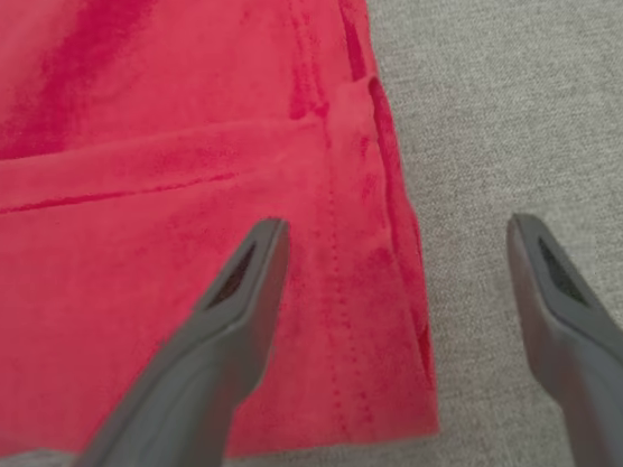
Depth estimate for the point at 436,333, please. Roughly is fine. -> 5 in
Depth estimate for the point at 425,367, please. Roughly is fine. -> 5 in
Depth estimate for the point at 180,445, please. Roughly is fine. -> 3 in
Depth estimate for the point at 472,173, please. Roughly is fine. -> 6 in
Depth estimate for the point at 417,420, please. Roughly is fine. -> 5 in
Depth estimate for the point at 619,196, please. Roughly is fine. -> 5 in
Is it more than 10 in from the camera to the point at 127,292? Reply YES or NO. -> NO
what is distance between the point at 180,445 and the point at 127,292
Roughly is fine. -> 3 in
